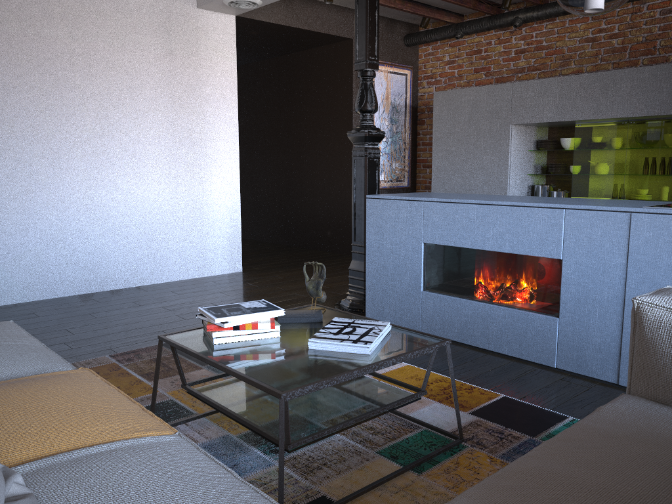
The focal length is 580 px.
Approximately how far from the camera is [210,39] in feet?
17.3

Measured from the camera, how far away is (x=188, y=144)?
17.2 feet

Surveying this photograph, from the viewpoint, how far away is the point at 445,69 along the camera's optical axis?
6.87 metres

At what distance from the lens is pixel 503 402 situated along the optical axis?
99.6 inches

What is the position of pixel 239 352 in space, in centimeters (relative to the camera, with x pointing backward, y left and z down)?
(-195, 33, 33)

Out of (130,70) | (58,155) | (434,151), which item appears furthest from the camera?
(434,151)

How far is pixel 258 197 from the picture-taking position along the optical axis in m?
8.08

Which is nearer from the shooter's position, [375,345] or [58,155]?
[375,345]

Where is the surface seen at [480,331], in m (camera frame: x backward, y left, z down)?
(-3.26, -0.81, 0.42)

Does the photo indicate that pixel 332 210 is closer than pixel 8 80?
No

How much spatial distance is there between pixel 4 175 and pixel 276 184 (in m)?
3.83

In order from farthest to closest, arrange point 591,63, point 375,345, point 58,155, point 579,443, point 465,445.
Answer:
point 591,63
point 58,155
point 465,445
point 375,345
point 579,443

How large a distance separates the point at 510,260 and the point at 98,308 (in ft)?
9.68

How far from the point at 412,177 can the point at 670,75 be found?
3.28 meters

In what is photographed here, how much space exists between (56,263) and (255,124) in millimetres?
3983

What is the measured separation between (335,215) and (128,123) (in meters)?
2.76

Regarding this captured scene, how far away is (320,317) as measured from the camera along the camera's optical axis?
2.33 metres

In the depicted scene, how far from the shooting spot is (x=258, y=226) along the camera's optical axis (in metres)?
8.14

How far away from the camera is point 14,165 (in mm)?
4321

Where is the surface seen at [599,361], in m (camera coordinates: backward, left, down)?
(-2.78, -1.26, 0.51)

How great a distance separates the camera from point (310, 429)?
185 centimetres

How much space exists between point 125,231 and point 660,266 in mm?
4012
